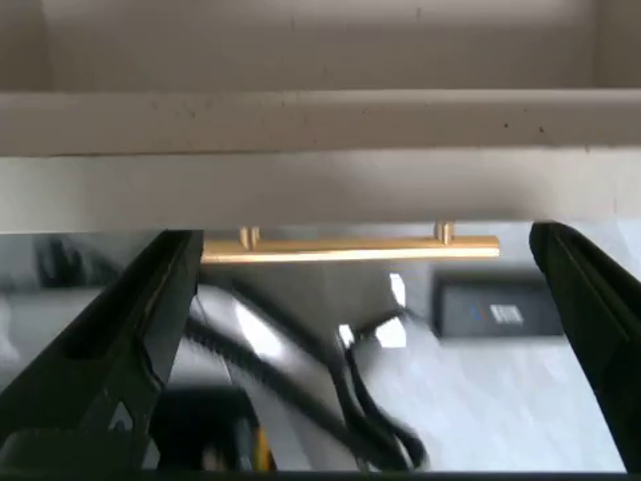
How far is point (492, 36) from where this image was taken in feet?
0.84

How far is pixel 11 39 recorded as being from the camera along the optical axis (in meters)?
0.22

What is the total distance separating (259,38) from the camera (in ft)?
0.87

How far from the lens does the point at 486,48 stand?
255 millimetres

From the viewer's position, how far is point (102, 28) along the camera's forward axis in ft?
0.85

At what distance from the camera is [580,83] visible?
0.27m

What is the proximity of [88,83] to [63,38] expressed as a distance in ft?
0.09

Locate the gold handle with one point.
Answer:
[350,246]

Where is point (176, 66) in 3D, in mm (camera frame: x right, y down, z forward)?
(-86, -105, 264)

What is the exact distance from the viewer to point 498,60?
25.7 cm

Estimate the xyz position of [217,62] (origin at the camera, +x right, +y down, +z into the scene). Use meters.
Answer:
(-0.062, -0.108, 0.265)

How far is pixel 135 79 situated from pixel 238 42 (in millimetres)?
65

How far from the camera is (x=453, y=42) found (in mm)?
254

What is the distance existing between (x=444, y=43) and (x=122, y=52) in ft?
0.63
